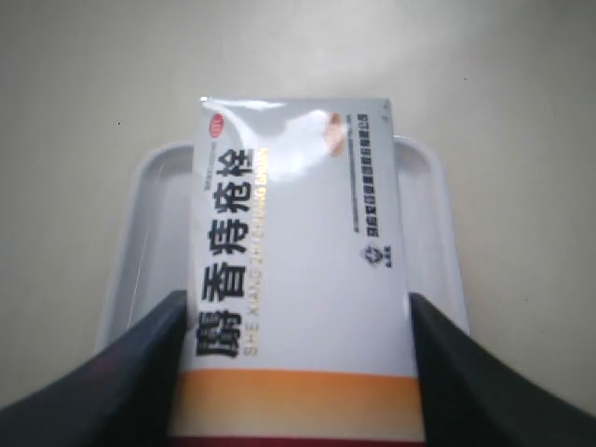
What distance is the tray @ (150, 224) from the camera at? Approximately 28.4 cm
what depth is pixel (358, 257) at Approximately 10.4 cm
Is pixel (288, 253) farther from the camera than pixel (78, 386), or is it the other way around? Pixel (288, 253)
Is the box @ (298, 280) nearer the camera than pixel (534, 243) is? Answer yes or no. Yes
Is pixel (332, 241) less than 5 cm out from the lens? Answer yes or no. No
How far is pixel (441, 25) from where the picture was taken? Approximately 34.6 cm
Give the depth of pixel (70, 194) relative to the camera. Approximately 30.3 cm
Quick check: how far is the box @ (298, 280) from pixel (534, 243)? Approximately 20.9 cm
